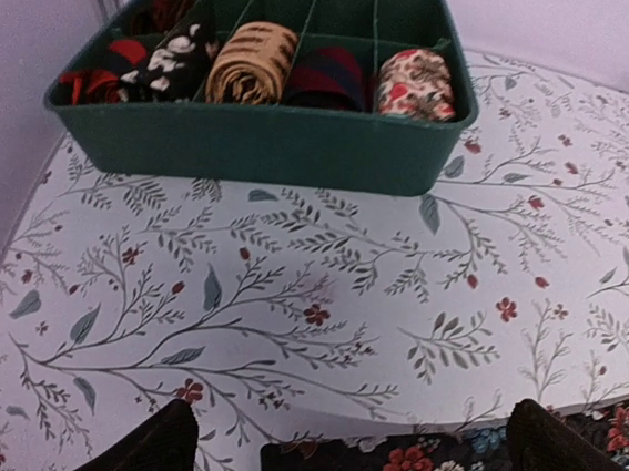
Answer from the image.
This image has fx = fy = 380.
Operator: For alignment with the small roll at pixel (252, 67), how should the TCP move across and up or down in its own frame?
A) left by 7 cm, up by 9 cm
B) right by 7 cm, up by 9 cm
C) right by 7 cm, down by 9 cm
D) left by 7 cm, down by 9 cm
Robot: A)
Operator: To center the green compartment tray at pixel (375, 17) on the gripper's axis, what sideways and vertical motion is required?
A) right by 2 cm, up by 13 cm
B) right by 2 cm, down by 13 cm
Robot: A)
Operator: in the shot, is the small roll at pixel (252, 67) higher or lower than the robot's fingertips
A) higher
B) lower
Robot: A)
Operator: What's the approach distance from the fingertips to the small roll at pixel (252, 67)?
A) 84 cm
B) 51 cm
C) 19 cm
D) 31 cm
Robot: C)
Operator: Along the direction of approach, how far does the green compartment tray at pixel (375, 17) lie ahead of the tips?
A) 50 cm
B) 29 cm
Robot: B)
